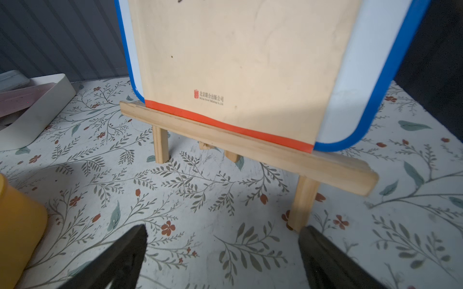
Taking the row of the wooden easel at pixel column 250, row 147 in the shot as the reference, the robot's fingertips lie below it.
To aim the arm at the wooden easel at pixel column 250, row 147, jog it 0.02 m right and 0.03 m up.
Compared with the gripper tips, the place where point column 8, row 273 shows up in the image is lower.
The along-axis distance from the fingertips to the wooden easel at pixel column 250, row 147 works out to 0.05 m.
